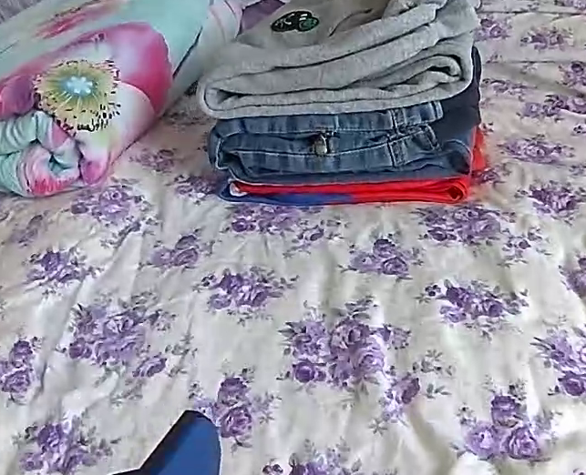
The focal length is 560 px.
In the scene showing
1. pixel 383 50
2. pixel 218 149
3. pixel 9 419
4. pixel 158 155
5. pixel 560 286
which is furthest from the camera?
pixel 158 155

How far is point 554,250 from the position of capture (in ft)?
1.273

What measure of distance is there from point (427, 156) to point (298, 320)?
0.179 m

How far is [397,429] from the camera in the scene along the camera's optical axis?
279mm

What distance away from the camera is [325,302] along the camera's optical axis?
370 millimetres

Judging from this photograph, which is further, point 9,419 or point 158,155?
point 158,155

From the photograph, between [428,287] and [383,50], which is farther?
[383,50]

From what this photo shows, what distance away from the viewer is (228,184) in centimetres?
50.0

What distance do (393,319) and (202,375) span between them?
0.124 metres

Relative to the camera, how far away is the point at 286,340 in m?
0.349

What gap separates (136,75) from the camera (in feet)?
1.830

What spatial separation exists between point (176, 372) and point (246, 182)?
194 millimetres

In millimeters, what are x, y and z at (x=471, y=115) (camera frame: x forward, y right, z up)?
(432, 141, 101)

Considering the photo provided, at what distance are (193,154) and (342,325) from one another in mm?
299

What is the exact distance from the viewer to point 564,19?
23.94 inches

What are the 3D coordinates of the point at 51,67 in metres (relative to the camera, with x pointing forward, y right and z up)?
(0.514, -0.252, 0.167)

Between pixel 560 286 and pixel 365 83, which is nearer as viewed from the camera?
pixel 560 286

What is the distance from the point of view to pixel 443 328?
1.091 ft

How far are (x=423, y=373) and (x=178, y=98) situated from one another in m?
0.487

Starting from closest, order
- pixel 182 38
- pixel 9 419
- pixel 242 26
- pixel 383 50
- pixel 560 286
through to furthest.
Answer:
pixel 9 419 → pixel 560 286 → pixel 383 50 → pixel 182 38 → pixel 242 26

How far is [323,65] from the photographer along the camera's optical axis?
1.388 ft

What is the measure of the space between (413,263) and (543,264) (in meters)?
0.095

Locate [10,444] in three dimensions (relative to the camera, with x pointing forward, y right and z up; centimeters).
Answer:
(29.5, -17.9, -11.8)
